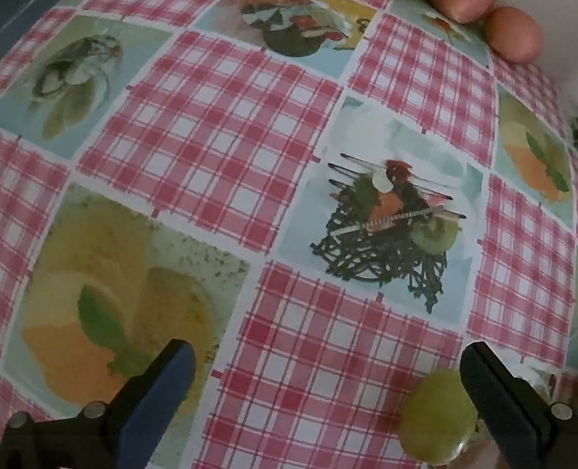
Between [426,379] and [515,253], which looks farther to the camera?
[515,253]

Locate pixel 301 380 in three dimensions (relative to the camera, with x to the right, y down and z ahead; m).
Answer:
(0.005, 0.071, 0.145)

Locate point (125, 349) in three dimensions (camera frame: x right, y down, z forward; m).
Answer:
(-0.081, 0.054, 0.134)

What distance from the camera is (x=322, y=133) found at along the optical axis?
184 mm

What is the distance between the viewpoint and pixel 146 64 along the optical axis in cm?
17.7

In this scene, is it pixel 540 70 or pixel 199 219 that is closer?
pixel 199 219

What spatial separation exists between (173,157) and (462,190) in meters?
0.183

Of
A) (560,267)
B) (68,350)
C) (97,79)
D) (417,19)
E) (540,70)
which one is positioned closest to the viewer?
(68,350)

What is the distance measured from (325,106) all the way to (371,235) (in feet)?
0.285

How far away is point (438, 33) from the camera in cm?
24.4

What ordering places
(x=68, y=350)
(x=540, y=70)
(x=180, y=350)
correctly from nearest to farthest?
(x=180, y=350) → (x=68, y=350) → (x=540, y=70)

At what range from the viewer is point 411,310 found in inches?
6.44

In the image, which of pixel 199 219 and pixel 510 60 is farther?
pixel 510 60

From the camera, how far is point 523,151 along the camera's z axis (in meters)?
0.219

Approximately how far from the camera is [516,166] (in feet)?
0.694

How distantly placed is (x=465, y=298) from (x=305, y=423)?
12.0cm

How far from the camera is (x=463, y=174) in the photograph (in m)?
0.197

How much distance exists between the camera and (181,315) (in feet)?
0.472

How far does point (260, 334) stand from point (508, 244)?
18.0 centimetres

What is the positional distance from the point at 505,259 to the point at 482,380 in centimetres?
14.2

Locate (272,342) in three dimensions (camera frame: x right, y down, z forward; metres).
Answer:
(-0.009, 0.052, 0.148)

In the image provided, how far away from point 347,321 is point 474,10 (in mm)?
339

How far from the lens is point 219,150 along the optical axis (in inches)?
6.68
